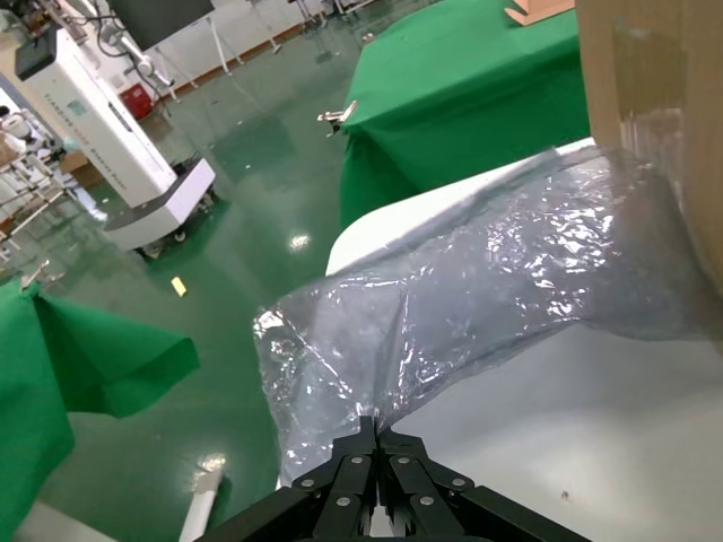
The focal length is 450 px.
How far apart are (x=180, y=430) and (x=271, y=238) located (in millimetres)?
1045

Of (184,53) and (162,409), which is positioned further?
(184,53)

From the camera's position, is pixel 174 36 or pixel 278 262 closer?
pixel 278 262

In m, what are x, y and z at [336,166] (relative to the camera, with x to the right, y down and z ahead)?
(-0.131, -0.600, 2.600)

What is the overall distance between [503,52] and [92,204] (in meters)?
4.840

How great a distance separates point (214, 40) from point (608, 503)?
8180mm

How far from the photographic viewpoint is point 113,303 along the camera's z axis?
2452 mm

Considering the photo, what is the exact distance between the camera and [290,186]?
264.0 centimetres

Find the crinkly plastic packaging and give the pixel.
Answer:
(475, 294)

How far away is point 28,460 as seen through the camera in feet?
2.312

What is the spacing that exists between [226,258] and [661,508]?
225.6 centimetres

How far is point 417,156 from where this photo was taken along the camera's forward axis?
2.328 ft

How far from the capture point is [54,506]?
141.8cm

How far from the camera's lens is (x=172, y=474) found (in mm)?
1304

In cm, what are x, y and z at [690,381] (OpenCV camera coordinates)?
(15.5, 5.2, 20.5)

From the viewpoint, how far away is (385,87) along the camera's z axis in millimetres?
766

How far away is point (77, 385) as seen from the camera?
816mm

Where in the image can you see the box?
(655, 68)

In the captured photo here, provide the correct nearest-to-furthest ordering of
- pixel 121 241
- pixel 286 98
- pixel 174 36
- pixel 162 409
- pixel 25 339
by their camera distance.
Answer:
pixel 25 339 → pixel 162 409 → pixel 121 241 → pixel 286 98 → pixel 174 36
